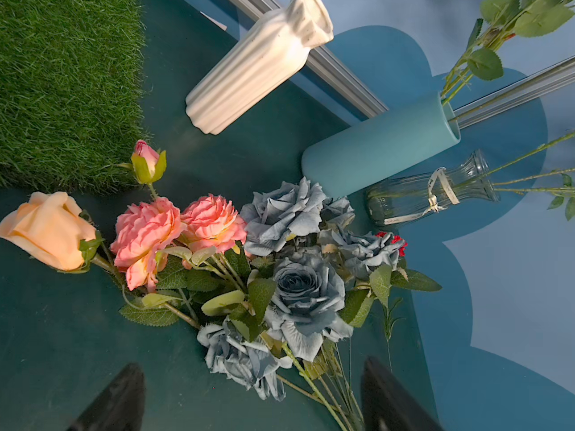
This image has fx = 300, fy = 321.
Suppose the white ribbed vase stays put and the peach rosebud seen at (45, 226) is blown toward it. Would the peach rosebud drift to the right in the photo?
Yes
Sweeping a ruler's edge bottom-to-top across the picture, which object does it meet first, the peach rosebud or the white ribbed vase?
The peach rosebud
Rotating the image by a half turn, which half holds the peach rosebud, left or right?
Right
